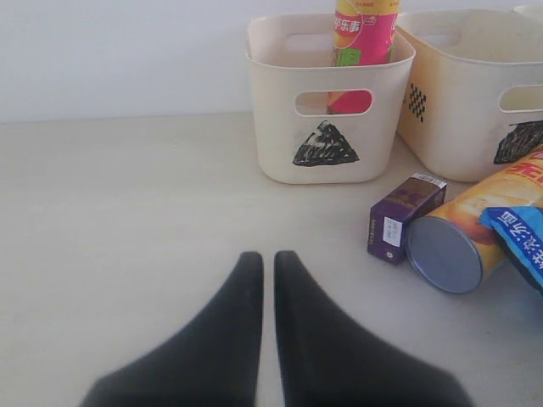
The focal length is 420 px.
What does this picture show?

It shows a gripper's view of a light table with cream bins and some packaged items on the right.

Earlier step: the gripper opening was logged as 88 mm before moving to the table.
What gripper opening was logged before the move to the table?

88 mm

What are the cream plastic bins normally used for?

They are normally used for storing and carrying small items.

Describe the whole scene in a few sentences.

A pale tabletop stretches in front of a light wall, with cream plastic bins standing toward the back and right. One bin holds a tall, colourful can, and a small purple box, a cylindrical container and bright packaging lie on the table at the right. Two dark gripper fingers reach in from the bottom of the view.

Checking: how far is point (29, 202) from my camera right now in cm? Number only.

47.9

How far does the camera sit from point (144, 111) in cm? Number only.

67.2

